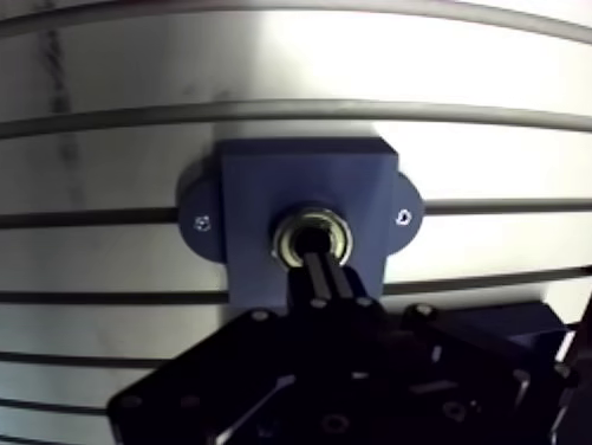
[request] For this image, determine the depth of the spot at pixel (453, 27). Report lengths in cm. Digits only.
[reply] 18.9
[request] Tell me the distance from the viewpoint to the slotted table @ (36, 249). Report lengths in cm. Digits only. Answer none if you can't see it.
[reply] 21.4
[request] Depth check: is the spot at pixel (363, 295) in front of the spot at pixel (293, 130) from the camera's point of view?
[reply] yes
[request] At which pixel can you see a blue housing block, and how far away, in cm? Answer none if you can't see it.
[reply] (249, 189), 18.8 cm
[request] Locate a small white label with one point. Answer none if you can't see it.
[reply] none
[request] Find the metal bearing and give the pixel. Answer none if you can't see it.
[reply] (316, 215)
